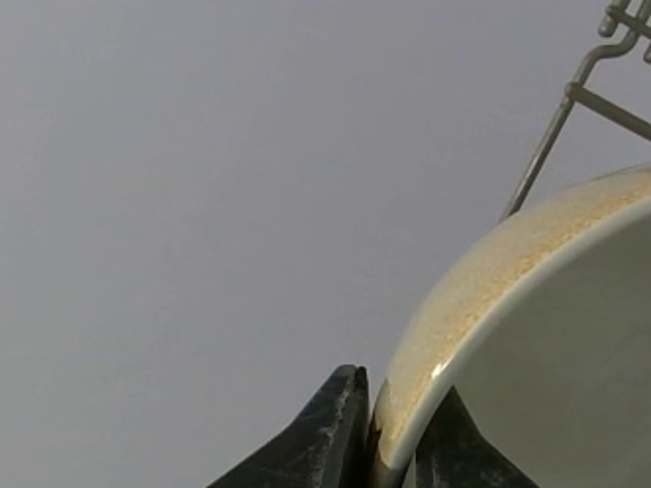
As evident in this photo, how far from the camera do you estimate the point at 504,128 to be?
0.40m

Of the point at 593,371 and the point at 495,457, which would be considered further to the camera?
the point at 593,371

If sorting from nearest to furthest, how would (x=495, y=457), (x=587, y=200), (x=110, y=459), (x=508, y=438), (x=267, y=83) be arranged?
(x=495, y=457) < (x=587, y=200) < (x=508, y=438) < (x=267, y=83) < (x=110, y=459)

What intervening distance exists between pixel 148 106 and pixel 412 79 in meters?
0.13

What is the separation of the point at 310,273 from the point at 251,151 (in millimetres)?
69

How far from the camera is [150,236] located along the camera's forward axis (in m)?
0.41

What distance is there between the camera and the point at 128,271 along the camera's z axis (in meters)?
0.41

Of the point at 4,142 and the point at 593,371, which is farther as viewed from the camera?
the point at 4,142

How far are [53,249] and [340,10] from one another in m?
0.19

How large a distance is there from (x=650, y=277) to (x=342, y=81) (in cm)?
25.7

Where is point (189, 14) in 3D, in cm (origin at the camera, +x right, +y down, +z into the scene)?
(-6.3, -10.8, 38.4)

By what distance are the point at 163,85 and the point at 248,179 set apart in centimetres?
6.0

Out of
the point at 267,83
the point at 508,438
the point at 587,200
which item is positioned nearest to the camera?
the point at 587,200

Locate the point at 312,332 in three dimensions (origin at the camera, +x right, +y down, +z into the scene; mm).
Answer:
(-6, 48, 419)

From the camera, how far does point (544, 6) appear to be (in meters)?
0.38

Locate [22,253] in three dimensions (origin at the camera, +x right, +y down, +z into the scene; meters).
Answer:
(-0.151, 0.006, 0.410)

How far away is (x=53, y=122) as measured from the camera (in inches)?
15.60

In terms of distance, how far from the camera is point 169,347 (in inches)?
16.58

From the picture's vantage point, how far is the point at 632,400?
6.64 inches

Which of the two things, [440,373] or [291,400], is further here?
[291,400]

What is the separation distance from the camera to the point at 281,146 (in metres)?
0.40

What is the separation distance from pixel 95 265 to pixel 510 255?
333 millimetres

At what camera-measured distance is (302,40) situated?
38.6 centimetres
